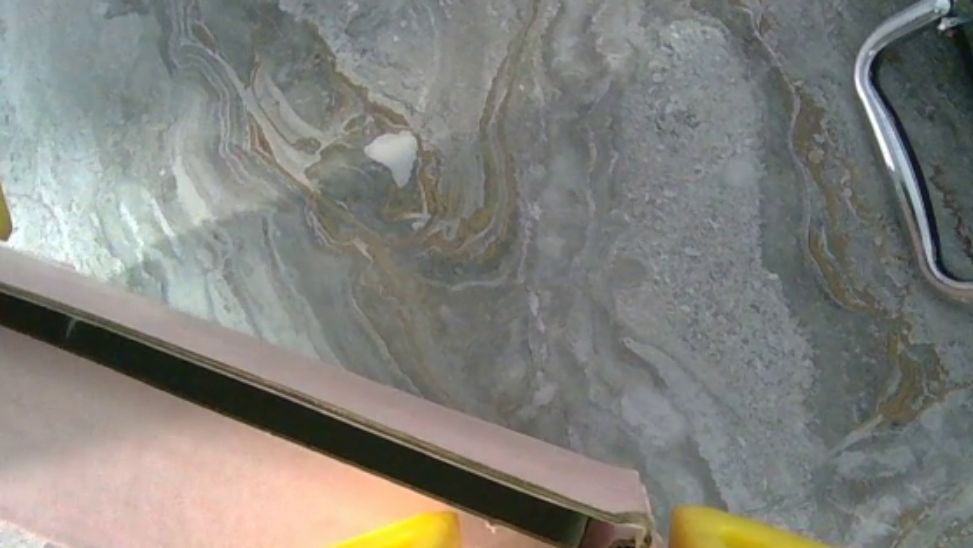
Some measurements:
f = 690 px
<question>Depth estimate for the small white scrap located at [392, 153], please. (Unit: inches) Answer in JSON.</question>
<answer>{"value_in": 10.0}</answer>
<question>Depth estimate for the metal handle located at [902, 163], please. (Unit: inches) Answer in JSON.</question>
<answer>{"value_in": 9.2}</answer>
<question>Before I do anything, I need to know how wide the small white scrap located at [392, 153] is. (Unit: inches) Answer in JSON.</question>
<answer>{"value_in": 0.7}</answer>
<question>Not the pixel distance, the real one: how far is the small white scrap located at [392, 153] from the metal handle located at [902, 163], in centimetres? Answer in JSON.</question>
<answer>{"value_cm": 18.2}</answer>
